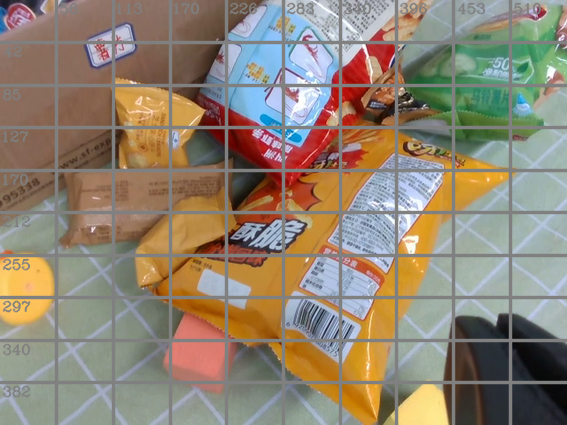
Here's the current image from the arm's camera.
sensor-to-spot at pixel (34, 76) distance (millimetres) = 362
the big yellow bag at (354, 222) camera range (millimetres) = 347
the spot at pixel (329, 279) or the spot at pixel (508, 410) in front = spot at pixel (508, 410)
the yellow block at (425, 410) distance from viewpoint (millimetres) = 318
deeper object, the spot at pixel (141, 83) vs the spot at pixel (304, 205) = spot at pixel (141, 83)
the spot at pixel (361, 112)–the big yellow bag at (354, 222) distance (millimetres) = 129
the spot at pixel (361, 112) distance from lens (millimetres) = 438
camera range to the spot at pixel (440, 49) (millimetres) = 565
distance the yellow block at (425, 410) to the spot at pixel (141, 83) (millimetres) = 314
